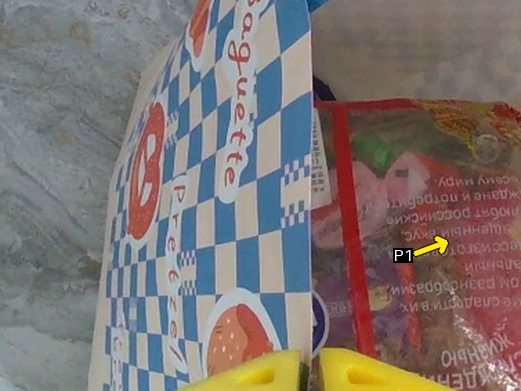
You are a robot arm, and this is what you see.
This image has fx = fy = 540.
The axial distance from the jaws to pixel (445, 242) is 12.5 cm.
